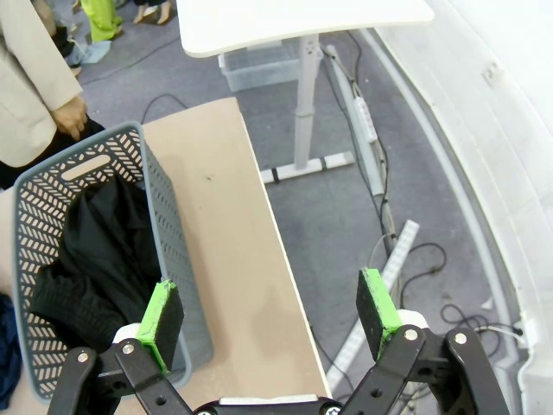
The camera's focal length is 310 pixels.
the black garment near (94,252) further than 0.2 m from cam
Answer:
Yes.
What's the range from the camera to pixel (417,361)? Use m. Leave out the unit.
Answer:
0.085
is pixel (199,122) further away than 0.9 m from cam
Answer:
No.
